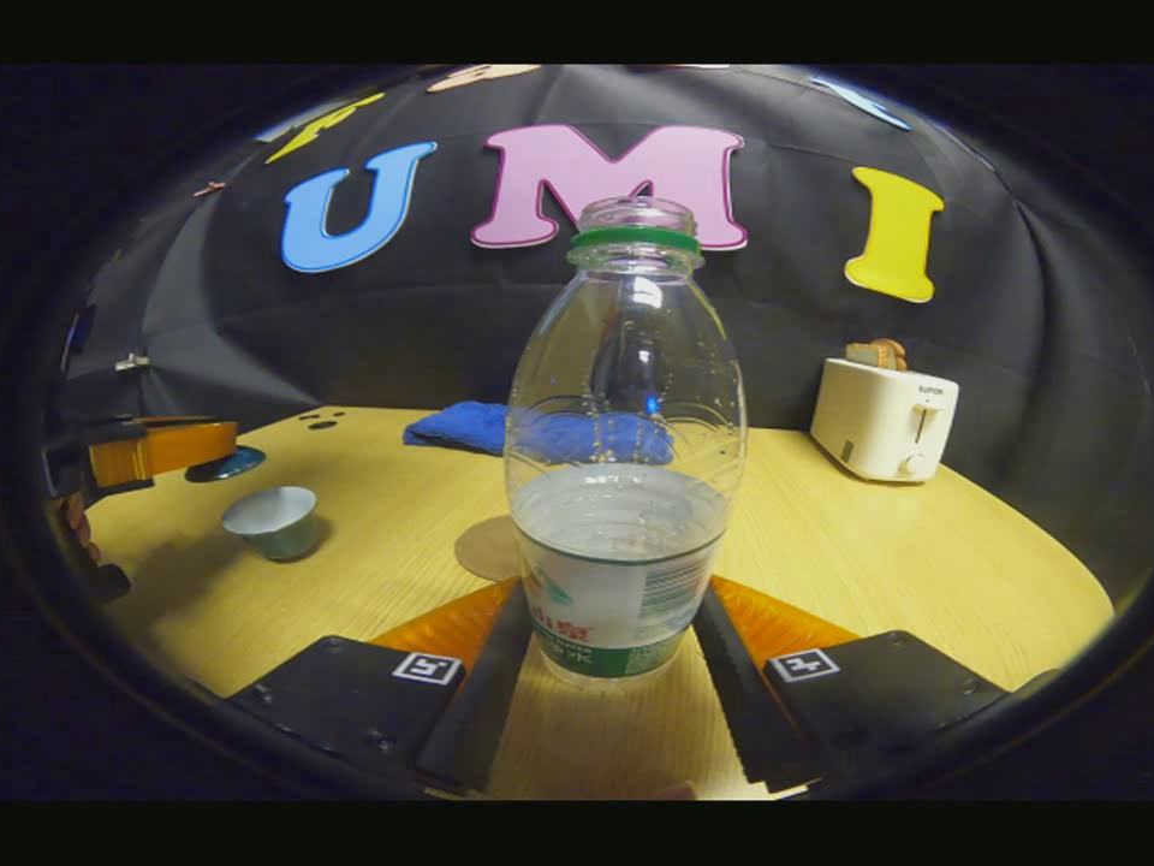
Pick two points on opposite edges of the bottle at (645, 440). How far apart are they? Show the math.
Physical size ~ 6.1 cm
Edge pixels: (505, 440), (744, 440)
Apparent size = 744 - 505 = 239 px
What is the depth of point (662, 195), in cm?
49.5
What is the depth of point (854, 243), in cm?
48.9
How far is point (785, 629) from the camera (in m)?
0.099
